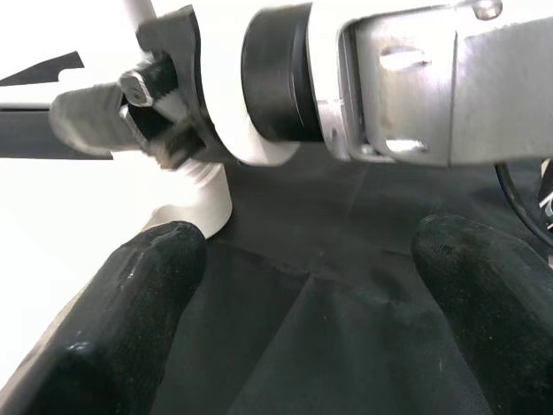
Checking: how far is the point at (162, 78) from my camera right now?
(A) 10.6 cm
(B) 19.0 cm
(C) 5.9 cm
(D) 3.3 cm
(A) 10.6 cm

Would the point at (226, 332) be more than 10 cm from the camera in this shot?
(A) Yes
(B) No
(A) Yes

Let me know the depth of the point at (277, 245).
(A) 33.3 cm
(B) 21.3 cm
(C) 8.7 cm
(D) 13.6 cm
(B) 21.3 cm

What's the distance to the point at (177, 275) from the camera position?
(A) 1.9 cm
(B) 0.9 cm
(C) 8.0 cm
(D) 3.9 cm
(C) 8.0 cm

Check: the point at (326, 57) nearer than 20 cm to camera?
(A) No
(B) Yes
(B) Yes

